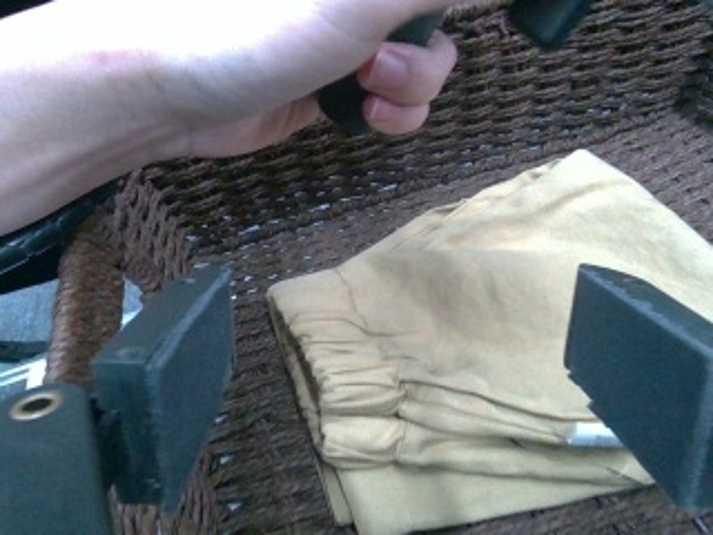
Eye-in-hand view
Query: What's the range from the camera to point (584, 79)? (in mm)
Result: Around 308 mm.
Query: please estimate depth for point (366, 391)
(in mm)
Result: The camera is 202 mm from point (366, 391).
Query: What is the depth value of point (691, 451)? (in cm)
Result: The camera is 6.8 cm from point (691, 451).
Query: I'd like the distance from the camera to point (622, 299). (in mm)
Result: About 84 mm.
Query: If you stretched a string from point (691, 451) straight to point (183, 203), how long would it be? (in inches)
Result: They're about 11.0 in apart.
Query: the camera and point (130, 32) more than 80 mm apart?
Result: Yes.
